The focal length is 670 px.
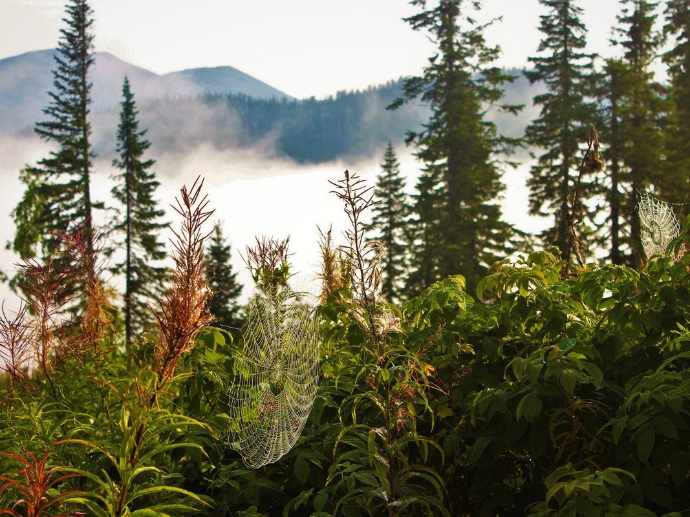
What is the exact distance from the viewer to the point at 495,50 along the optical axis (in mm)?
37008

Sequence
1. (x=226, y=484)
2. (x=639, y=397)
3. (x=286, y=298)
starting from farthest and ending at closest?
1. (x=286, y=298)
2. (x=226, y=484)
3. (x=639, y=397)

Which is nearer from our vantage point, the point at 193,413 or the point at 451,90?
the point at 193,413

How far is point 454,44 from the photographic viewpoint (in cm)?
3740

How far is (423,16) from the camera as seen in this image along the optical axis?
124ft

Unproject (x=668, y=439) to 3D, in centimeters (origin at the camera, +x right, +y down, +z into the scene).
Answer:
(136, 76, 279)

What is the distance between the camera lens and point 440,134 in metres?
36.8

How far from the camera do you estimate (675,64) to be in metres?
33.4

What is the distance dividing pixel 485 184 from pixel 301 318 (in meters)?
32.9

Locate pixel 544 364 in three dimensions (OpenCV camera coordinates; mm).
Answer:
(947, 504, 3169)

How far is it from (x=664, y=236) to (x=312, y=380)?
3.04 m

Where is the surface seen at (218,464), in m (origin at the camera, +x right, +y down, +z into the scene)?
(-0.62, 1.02, 3.33)

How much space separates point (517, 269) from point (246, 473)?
178 centimetres

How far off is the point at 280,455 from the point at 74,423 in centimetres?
126

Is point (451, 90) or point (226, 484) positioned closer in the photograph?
point (226, 484)

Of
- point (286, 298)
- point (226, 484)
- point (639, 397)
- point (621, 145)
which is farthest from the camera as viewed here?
point (621, 145)

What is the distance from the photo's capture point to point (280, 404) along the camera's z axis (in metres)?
3.29

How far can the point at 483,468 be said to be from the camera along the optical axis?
10.0ft

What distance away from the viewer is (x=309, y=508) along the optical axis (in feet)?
10.8

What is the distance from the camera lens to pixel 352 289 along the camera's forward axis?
295 centimetres

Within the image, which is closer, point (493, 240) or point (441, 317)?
point (441, 317)

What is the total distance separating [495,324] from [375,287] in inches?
48.8

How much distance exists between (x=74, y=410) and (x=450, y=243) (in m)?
31.5
